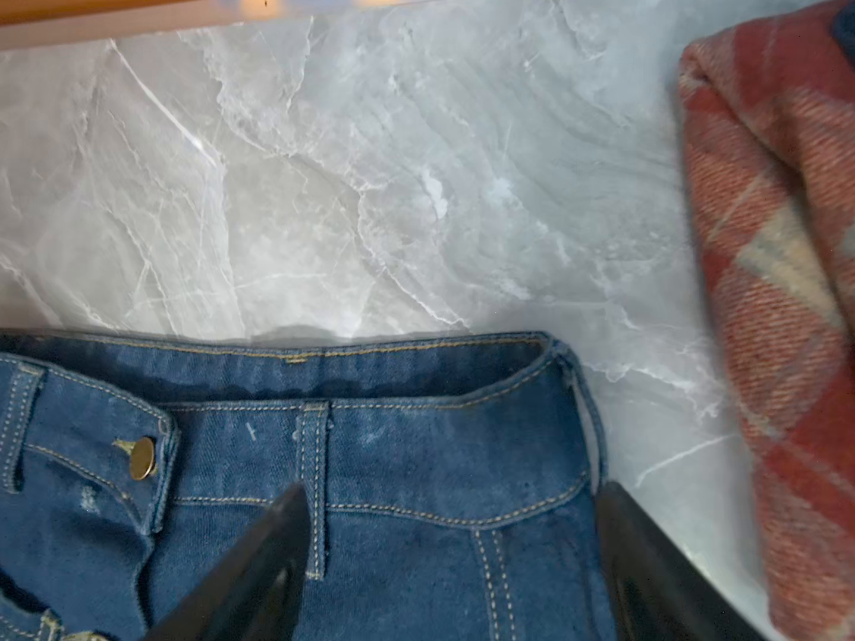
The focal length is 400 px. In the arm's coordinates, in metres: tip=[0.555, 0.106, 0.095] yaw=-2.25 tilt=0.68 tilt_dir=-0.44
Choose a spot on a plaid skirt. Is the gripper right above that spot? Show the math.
Plaid skirt: at (822, 300)
Where the gripper would land: (479, 447)
Offset right in the picture ≈ 0.117 m
Offset up in the picture ≈ 0.048 m
Picture right, in the arm's axes = (cos(yaw), sin(yaw)) = (cos(-2.25), sin(-2.25)) = (-0.628, -0.778)
Picture up, in the arm's axes = (-sin(yaw), cos(yaw)) = (0.778, -0.628)
Move = offset right × picture right + offset up × picture up = 0.117 × (-0.628, -0.778) + 0.048 × (0.778, -0.628) = (-0.036, -0.121) m
Target = tip + move = (0.555, 0.106) + (-0.036, -0.121) = (0.519, -0.015) m
Length of the move = √((-0.036)² + (-0.121)²) = 0.126 m
Lined up (within 0.02 m)? 0.126 ≥ 0.02, so no
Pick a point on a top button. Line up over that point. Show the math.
Top button: at (142, 459)
Where the gripper would land: (479, 447)
Offset right in the picture ≈ -0.155 m
Offset up in the picture ≈ -0.010 m
Picture right, in the arm's axes = (cos(yaw), sin(yaw)) = (cos(-2.25), sin(-2.25)) = (-0.628, -0.778)
Picture up, in the arm's axes = (-sin(yaw), cos(yaw)) = (0.778, -0.628)
Move = offset right × picture right + offset up × picture up = -0.155 × (-0.628, -0.778) + (-0.010) × (0.778, -0.628) = (0.090, 0.127) m
Target = tip + move = (0.555, 0.106) + (0.090, 0.127) = (0.645, 0.233) m
Length of the move = √(0.090² + 0.127²) = 0.156 m
Lined up before the move (within 0.02 m)? 0.156 ≥ 0.02, so no
